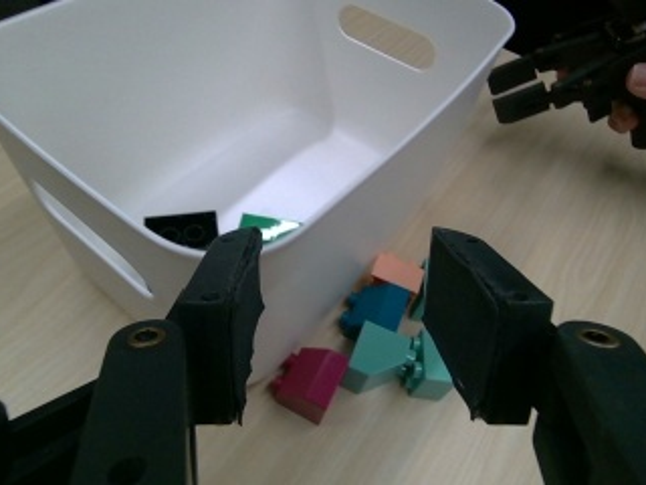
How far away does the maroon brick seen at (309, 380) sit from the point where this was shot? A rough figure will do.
0.24 metres
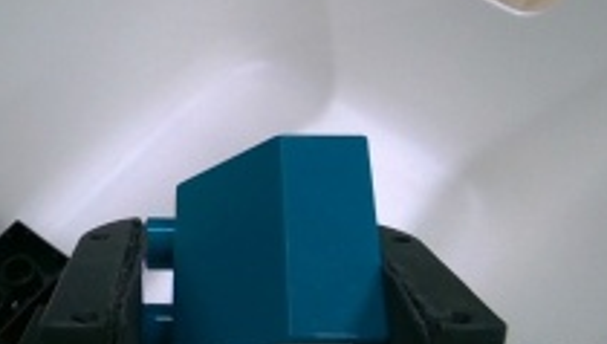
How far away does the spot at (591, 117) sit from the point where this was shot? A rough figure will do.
0.26 metres
